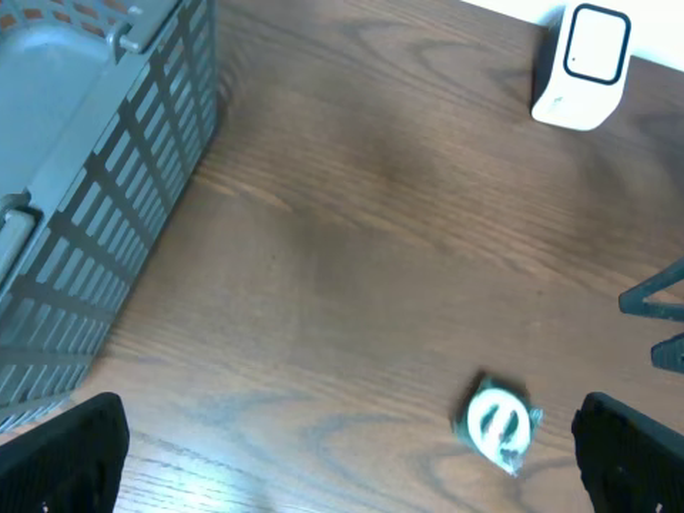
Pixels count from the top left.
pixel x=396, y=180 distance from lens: 0.54m
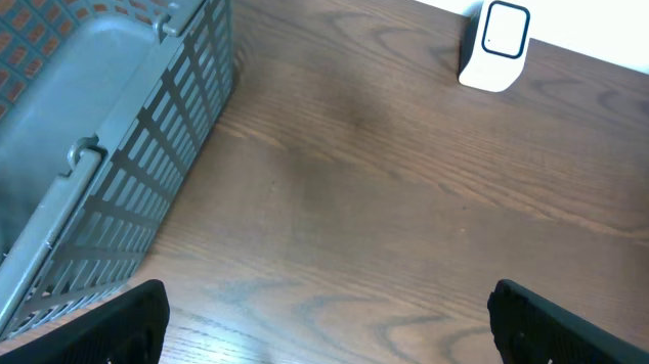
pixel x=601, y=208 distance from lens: 0.56m
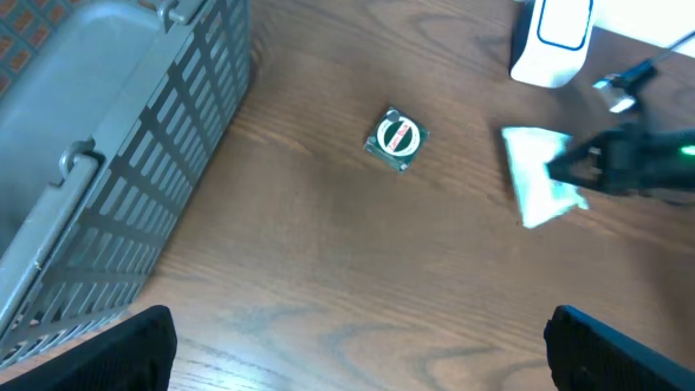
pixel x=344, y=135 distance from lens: 0.51m
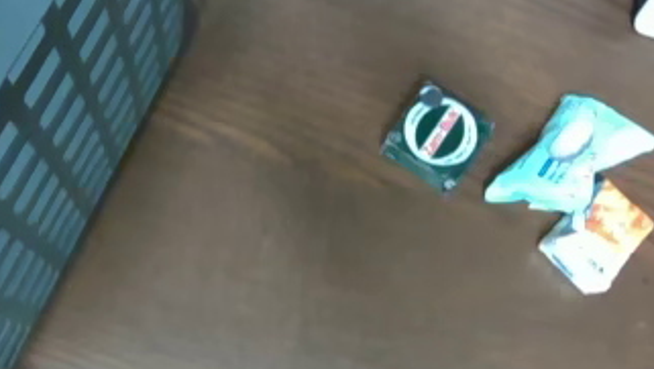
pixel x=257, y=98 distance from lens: 0.52m
